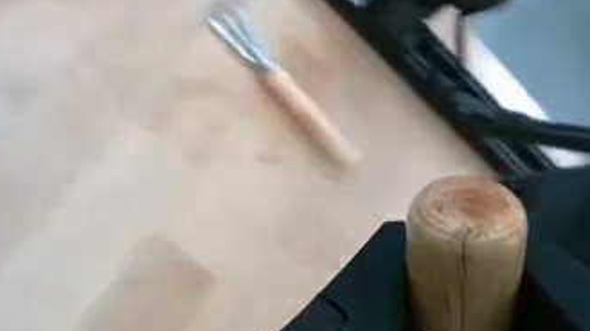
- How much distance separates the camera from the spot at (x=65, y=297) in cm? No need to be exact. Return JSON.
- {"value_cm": 31}
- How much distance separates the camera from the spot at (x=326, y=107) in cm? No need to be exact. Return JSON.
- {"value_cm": 47}
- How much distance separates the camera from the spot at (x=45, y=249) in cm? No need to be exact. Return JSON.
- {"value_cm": 31}
